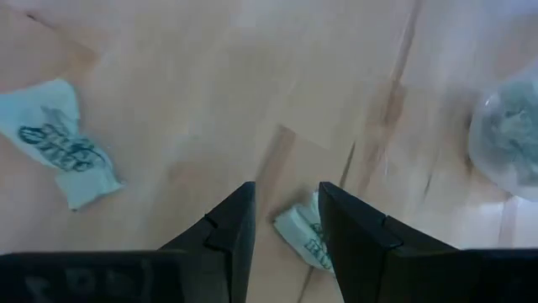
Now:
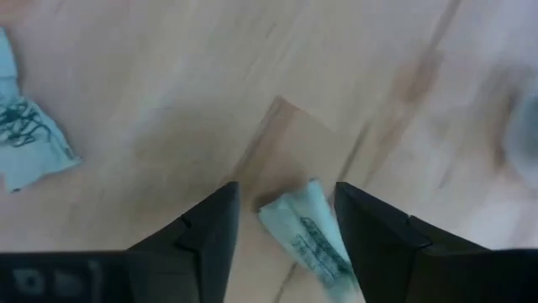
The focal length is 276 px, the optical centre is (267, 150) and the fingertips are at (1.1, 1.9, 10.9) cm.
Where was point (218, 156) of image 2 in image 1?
[235, 177]
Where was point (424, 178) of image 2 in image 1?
[409, 187]
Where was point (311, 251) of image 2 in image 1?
[324, 253]
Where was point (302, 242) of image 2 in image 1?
[315, 246]
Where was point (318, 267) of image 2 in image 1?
[332, 267]
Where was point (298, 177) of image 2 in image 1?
[304, 190]
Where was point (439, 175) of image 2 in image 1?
[420, 184]
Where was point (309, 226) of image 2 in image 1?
[318, 231]
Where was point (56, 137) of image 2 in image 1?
[108, 165]
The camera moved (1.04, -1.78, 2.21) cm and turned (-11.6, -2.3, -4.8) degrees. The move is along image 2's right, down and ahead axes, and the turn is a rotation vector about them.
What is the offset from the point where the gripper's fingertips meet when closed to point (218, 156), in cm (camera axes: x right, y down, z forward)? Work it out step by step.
Match in image 1: (235, 177)
Lens distortion: small
With the camera's turn undone = (235, 177) rotated by (11.6, 2.3, 4.8) degrees = (246, 119)
Shift in y = 119 - 156 = -37 px
Pixels from centre = 119 - 150 = -31 px
Depth = (focal length * move down - pixels from centre * move ahead) / shift = (276 * (-1.78) - (-31) * 2.21) / (-37) = (-491.28 - (-68.51)) / (-37) = -422.77 / (-37) = 11.4 cm
Right of the camera = (x - centre x) * depth / focal length = (218 - 267) * 11.4 / 276 = -2.0 cm
Down from the camera = (y - centre y) * depth / focal length = (156 - 150) * 11.4 / 276 = 0.2 cm
From the fingertips = (right, down, depth) - fingertips = (-2.0, 0.2, 11.4) - (1.1, 1.9, 10.9) = (-3.1, -1.7, 0.5) cm
Between the fingers? maybe
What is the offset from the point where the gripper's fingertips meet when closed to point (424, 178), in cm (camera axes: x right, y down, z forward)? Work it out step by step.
Match in image 1: (409, 187)
Lens distortion: small
With the camera's turn undone = (409, 187) rotated by (11.6, 2.3, 4.8) degrees = (420, 143)
Shift in y = 143 - 178 = -35 px
Pixels from centre = 143 - 150 = -7 px
Depth = (focal length * move down - pixels from centre * move ahead) / shift = (276 * (-1.78) - (-7) * 2.21) / (-35) = (-491.28 - (-15.47)) / (-35) = -475.81 / (-35) = 13.6 cm
Right of the camera ~ 7.9 cm
Down from the camera ~ 1.4 cm
From the fingertips = (right, down, depth) - fingertips = (7.9, 1.4, 13.6) - (1.1, 1.9, 10.9) = (6.8, -0.5, 2.7) cm
Between the fingers? no
